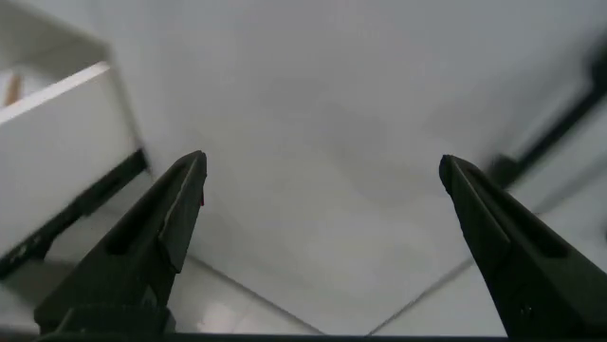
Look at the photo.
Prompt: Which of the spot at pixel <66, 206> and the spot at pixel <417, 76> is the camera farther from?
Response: spot at pixel <66, 206>

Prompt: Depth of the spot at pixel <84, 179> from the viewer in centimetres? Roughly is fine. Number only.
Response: 40

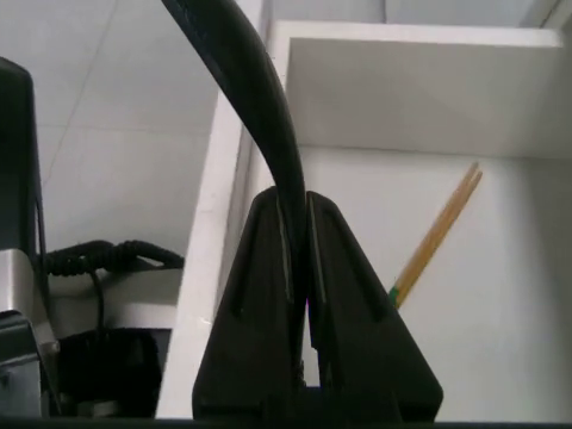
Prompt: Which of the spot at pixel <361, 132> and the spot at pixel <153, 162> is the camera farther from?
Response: spot at pixel <153, 162>

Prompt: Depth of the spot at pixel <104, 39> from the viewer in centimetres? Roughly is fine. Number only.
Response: 117

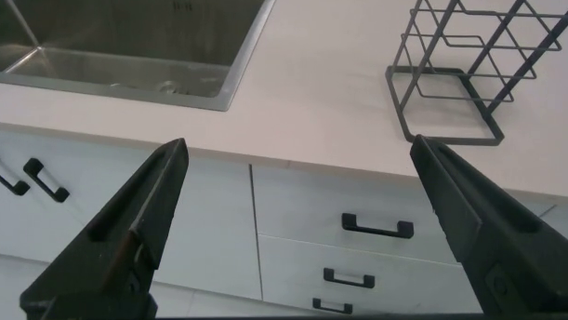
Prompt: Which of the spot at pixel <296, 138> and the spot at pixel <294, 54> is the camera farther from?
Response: spot at pixel <294, 54>

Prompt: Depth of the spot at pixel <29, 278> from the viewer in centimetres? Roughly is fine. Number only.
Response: 96

